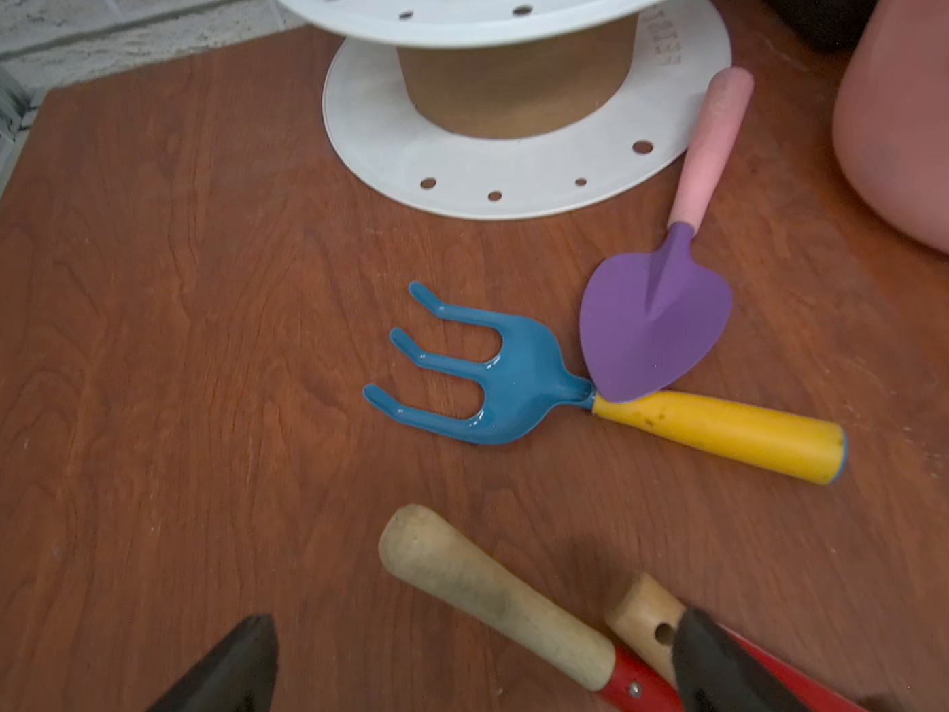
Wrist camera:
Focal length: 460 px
Straight-line range from the fingertips to the purple trowel near (x=657, y=303): 191 mm.
